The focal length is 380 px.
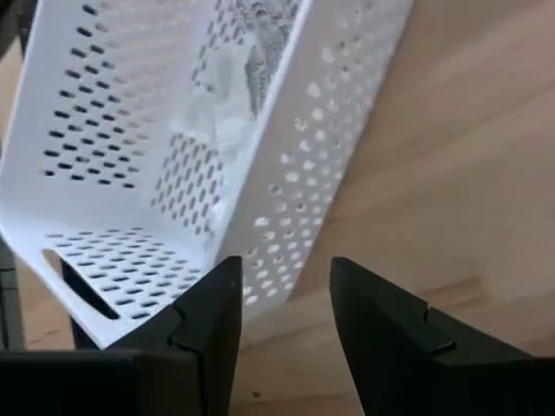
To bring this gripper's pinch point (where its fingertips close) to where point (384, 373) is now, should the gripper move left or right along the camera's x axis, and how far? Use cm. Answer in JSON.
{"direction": "right", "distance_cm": 1.8}

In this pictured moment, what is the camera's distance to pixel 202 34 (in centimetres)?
22.5

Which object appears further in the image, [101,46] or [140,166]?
[140,166]

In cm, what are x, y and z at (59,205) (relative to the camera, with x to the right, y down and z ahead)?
(-12.5, -0.2, 20.5)

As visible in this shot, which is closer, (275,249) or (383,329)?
(383,329)

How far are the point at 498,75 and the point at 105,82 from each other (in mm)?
189

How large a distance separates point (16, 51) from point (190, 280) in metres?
0.351

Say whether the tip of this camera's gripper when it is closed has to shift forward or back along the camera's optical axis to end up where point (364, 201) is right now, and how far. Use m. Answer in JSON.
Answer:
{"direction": "forward", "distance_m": 0.062}

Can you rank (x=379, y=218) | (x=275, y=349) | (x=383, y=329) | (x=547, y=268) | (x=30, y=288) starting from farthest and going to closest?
(x=30, y=288) → (x=275, y=349) → (x=379, y=218) → (x=547, y=268) → (x=383, y=329)

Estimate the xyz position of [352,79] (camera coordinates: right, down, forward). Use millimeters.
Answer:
(28, -48, 143)

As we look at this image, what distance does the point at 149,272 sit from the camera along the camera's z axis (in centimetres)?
18.6

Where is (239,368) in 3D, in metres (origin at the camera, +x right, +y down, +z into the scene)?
(-0.020, 0.086, 0.199)

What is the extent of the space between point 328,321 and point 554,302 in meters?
0.085

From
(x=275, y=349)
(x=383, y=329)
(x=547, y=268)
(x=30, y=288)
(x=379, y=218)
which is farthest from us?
(x=30, y=288)

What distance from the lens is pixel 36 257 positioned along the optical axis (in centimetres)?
17.0

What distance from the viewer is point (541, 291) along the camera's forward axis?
0.137 m

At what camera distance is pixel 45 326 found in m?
0.290

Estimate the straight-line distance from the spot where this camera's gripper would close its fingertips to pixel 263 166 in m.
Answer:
0.036

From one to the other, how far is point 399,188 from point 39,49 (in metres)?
0.180

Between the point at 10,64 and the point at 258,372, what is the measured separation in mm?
402

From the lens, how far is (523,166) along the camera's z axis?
0.143 meters

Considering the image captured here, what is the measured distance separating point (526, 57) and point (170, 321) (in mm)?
156

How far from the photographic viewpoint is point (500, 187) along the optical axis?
146 mm

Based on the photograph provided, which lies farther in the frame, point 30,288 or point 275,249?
point 30,288

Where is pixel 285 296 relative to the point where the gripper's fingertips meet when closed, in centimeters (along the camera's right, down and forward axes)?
(0.2, 2.4, 7.5)

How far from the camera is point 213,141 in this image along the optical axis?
8.46 inches

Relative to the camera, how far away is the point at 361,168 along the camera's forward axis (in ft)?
0.570
